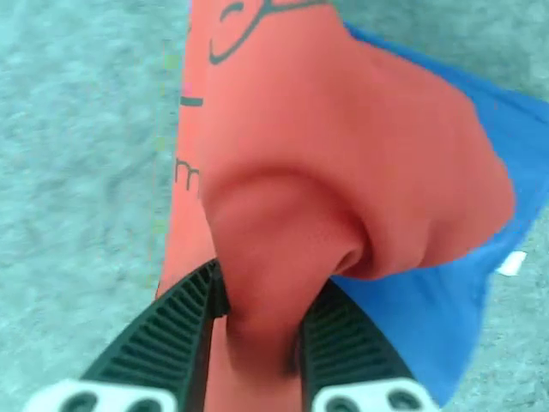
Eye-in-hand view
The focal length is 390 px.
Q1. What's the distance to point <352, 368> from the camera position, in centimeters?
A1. The camera is 8.5 centimeters from point <352, 368>.

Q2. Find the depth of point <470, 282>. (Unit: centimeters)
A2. Looks like 23.0 centimeters.

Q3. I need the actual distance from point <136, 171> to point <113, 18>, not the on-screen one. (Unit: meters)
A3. Best guess: 0.090 meters.

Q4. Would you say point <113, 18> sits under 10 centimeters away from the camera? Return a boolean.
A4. False

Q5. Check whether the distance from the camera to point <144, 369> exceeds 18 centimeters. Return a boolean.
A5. False

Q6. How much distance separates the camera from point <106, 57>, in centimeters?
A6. 23.0 centimeters, roughly.

